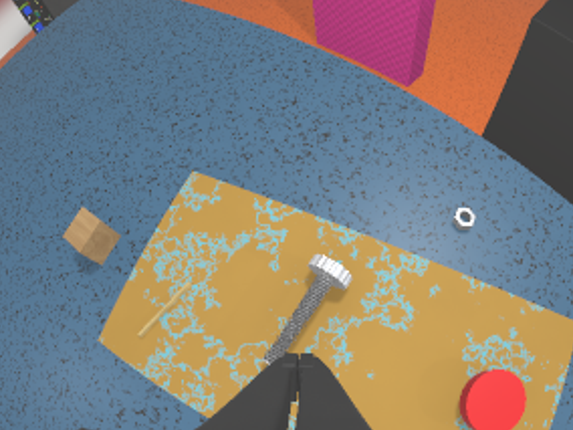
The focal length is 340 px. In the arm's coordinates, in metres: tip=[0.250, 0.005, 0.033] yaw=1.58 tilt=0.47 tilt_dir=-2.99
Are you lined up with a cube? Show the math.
Cube: at (91, 237)
Where the gripper would land: (319, 372)
Error right in the picture ≈ -0.238 m
Error up in the picture ≈ 0.119 m
Picture right, in the arm's axes = (cos(yaw), sin(yaw)) = (cos(1.58), sin(1.58)) = (-0.009, 1.000)
Picture up, in the arm's axes = (-sin(yaw), cos(yaw)) = (-1.000, -0.009)
Move = error right * picture right + error up * picture up = -0.238 * (-0.009, 1.000) + 0.119 * (-1.000, -0.009) = (-0.117, -0.239) m
Goal = tip + move = (0.250, 0.005) + (-0.117, -0.239) = (0.133, -0.234) m
Length of the move = sqrt((-0.117)^2 + (-0.239)^2) = 0.266 m
Lined up (within 0.02 m)? 0.266 >= 0.02, so no
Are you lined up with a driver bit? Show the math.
Driver bit: at (164, 307)
Where the gripper would land: (319, 372)
Error right in the picture ≈ -0.151 m
Error up in the picture ≈ 0.054 m
Picture right, in the arm's axes = (cos(yaw), sin(yaw)) = (cos(1.58), sin(1.58)) = (-0.009, 1.000)
Picture up, in the arm's axes = (-sin(yaw), cos(yaw)) = (-1.000, -0.009)
Move = error right * picture right + error up * picture up = -0.151 * (-0.009, 1.000) + 0.054 * (-1.000, -0.009) = (-0.053, -0.151) m
Goal = tip + move = (0.250, 0.005) + (-0.053, -0.151) = (0.197, -0.146) m
Length of the move = sqrt((-0.053)^2 + (-0.151)^2) = 0.160 m
Lined up (within 0.02 m)? 0.160 >= 0.02, so no
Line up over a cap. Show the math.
Cap: at (493, 402)
Where the gripper would land: (319, 372)
Error right in the picture ≈ 0.146 m
Error up in the picture ≈ -0.034 m
Picture right, in the arm's axes = (cos(yaw), sin(yaw)) = (cos(1.58), sin(1.58)) = (-0.009, 1.000)
Picture up, in the arm's axes = (-sin(yaw), cos(yaw)) = (-1.000, -0.009)
Move = error right * picture right + error up * picture up = 0.146 * (-0.009, 1.000) + (-0.034) * (-1.000, -0.009) = (0.033, 0.146) m
Goal = tip + move = (0.250, 0.005) + (0.033, 0.146) = (0.283, 0.151) m
Length of the move = sqrt(0.033^2 + 0.146^2) = 0.150 m
Lined up before the move (within 0.02 m)? 0.150 >= 0.02, so no
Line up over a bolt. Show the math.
Bolt: at (309, 301)
Where the gripper would land: (319, 372)
Error right in the picture ≈ -0.006 m
Error up in the picture ≈ 0.057 m
Picture right, in the arm's axes = (cos(yaw), sin(yaw)) = (cos(1.58), sin(1.58)) = (-0.009, 1.000)
Picture up, in the arm's axes = (-sin(yaw), cos(yaw)) = (-1.000, -0.009)
Move = error right * picture right + error up * picture up = -0.006 * (-0.009, 1.000) + 0.057 * (-1.000, -0.009) = (-0.057, -0.007) m
Goal = tip + move = (0.250, 0.005) + (-0.057, -0.007) = (0.193, -0.002) m
Length of the move = sqrt((-0.057)^2 + (-0.007)^2) = 0.057 m
Lined up before the move (within 0.02 m)? 0.057 >= 0.02, so no
